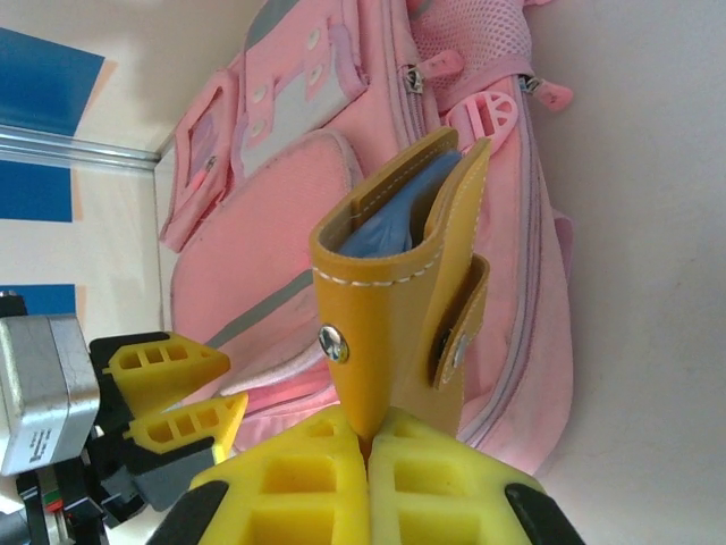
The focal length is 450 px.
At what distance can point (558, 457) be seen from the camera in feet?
0.841

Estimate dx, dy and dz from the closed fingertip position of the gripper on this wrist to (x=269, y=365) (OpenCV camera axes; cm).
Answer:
(-4.8, 1.4, 13.6)

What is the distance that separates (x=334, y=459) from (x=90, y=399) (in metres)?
0.135

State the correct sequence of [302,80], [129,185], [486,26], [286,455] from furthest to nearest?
[129,185] → [302,80] → [486,26] → [286,455]

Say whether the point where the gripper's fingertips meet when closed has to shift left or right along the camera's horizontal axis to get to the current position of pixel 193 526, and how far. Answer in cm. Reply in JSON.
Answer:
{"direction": "left", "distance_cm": 2.2}

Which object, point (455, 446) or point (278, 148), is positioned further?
point (278, 148)

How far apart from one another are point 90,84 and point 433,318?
0.708 meters

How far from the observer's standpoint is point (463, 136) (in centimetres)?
22.8

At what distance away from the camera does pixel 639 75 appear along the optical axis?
0.226 meters

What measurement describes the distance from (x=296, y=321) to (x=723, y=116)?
22.5 centimetres

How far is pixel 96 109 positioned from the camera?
68.1cm

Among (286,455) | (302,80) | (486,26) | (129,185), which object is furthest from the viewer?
(129,185)

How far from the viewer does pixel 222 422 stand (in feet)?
0.725

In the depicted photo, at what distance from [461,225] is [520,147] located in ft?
0.451

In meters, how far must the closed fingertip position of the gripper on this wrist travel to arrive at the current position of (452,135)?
0.071

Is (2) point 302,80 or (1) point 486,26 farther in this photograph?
(2) point 302,80

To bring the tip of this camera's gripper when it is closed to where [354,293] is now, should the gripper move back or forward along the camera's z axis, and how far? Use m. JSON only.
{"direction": "back", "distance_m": 0.029}

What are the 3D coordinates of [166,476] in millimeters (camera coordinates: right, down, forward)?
(-88, 92, 199)

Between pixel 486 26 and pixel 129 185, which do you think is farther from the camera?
pixel 129 185

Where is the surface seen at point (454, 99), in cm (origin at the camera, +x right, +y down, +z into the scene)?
(5.0, -9.2, 23.6)

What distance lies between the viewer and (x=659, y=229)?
0.717ft

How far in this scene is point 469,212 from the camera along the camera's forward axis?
4.07 inches

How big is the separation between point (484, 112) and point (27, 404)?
0.740ft

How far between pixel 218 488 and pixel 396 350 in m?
0.033

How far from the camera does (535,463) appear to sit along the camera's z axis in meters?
0.243

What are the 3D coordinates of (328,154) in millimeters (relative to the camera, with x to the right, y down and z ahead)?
(-18, -64, 242)

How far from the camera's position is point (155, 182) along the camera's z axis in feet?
2.752
